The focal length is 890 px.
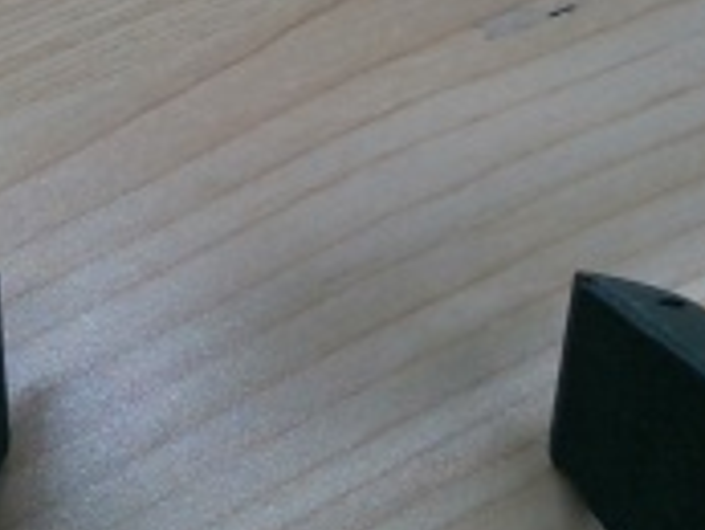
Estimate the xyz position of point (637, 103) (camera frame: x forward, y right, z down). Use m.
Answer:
(0.145, 0.042, -0.024)

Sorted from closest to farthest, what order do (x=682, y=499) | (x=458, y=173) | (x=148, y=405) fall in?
(x=682, y=499) → (x=148, y=405) → (x=458, y=173)

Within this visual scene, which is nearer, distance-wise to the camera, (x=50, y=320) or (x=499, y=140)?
(x=50, y=320)

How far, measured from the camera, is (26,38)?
13.3 centimetres

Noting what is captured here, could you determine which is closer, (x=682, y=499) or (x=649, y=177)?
(x=682, y=499)

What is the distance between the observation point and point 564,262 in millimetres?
128

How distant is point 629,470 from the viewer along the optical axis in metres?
0.086

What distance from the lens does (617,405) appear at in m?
0.087

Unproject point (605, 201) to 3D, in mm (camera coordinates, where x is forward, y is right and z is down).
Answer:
(134, 35, -9)

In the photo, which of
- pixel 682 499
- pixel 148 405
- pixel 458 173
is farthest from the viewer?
pixel 458 173

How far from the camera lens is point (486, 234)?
0.128 metres

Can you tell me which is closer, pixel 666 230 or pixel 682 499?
pixel 682 499

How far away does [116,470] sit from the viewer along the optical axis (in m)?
0.103

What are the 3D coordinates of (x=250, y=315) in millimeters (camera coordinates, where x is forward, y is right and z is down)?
(116, -14, 7)

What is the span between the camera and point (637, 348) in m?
0.084

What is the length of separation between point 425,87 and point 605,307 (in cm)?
6.2

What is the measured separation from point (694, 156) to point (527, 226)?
0.097 ft

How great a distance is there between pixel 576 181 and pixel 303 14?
0.163ft

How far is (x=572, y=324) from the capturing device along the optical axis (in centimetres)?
9.3

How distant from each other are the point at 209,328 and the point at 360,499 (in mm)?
29

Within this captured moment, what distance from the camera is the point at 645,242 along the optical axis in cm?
13.1

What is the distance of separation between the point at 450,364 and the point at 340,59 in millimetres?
53

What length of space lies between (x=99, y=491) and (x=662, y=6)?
0.119m
